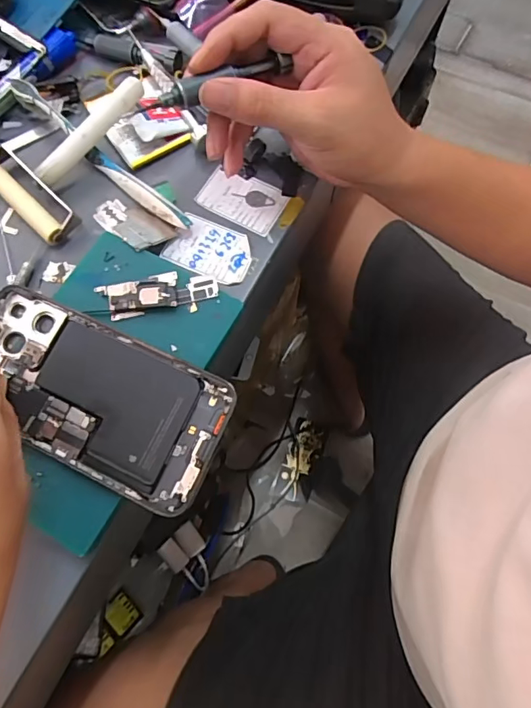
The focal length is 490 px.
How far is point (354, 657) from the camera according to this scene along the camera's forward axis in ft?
1.495

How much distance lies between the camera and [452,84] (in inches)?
50.46

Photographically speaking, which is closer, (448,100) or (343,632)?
(343,632)

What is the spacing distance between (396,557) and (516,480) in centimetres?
13.7

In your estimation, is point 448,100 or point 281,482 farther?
point 448,100

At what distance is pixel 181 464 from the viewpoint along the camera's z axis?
26.7cm

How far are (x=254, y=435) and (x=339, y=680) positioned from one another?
1.880 ft

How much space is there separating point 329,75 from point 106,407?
22.8cm

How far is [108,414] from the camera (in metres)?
0.270

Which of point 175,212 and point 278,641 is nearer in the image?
point 175,212

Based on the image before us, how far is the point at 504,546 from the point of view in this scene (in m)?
0.264

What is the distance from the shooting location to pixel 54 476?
26.8 cm

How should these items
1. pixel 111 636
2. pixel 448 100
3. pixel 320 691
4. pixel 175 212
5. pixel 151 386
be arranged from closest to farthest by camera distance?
pixel 151 386 → pixel 175 212 → pixel 320 691 → pixel 111 636 → pixel 448 100

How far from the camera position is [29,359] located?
0.913ft

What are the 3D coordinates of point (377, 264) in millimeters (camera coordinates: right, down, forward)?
(131, -109, 583)

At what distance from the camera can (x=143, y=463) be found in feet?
0.862

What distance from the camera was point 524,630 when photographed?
0.234m

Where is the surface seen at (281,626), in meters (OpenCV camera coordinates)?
(0.013, 0.257, 0.489)

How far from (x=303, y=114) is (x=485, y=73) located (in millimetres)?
1341

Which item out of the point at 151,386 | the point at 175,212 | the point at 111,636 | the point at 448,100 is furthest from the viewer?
the point at 448,100

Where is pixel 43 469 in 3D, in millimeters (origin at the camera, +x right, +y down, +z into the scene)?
(-122, 63, 268)

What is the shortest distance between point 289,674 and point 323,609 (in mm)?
64

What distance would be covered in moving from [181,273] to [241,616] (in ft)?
1.214
